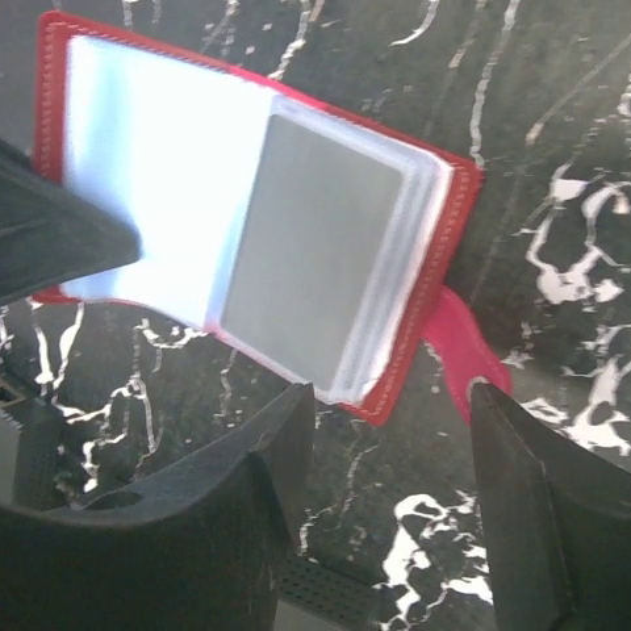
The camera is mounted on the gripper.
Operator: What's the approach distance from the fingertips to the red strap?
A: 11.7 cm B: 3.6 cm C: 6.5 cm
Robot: B
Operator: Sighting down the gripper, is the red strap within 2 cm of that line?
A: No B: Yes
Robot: A
